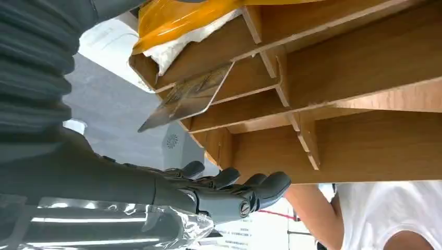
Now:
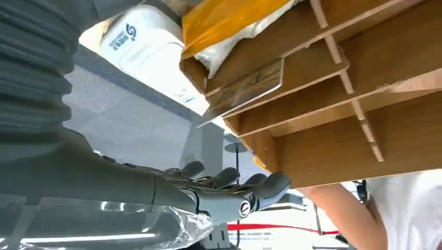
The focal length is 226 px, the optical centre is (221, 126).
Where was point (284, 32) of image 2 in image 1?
[227, 41]
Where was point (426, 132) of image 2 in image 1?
[359, 147]
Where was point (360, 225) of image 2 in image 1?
[322, 218]
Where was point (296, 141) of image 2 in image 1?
[250, 140]
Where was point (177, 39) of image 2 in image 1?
[134, 30]
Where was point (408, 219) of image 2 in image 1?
[365, 215]
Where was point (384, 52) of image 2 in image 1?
[321, 71]
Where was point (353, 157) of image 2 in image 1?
[295, 162]
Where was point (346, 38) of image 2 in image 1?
[293, 51]
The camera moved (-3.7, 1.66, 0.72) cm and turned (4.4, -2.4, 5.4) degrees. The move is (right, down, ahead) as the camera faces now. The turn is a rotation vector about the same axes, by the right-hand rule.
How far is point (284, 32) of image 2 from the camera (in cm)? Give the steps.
In image 1: (227, 41)
Lens distortion: small
Corrected for the turn = (227, 41) rotated by (-4.4, 2.4, -5.4) degrees = (229, 60)
Parallax in x = 229 − 284 = -55 px
Pixels from centre = 229 − 221 = 8 px
Depth = (focal length × move right − pixels from centre × move ahead) / parallax = (226 × (-3.7) − 8 × 0.72) / (-55) = (-836.2 − 5.76) / (-55) = -841.96 / (-55) = 15.3 cm
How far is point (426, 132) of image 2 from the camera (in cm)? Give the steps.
In image 1: (359, 147)
Lens distortion: small
Corrected for the turn = (359, 147) rotated by (-4.4, 2.4, -5.4) degrees = (376, 151)
Parallax in x = 376 − 426 = -50 px
Pixels from centre = 376 − 221 = 155 px
Depth = (focal length × move right − pixels from centre × move ahead) / parallax = (226 × (-3.7) − 155 × 0.72) / (-50) = (-836.2 − 111.6) / (-50) = -947.8 / (-50) = 19.0 cm
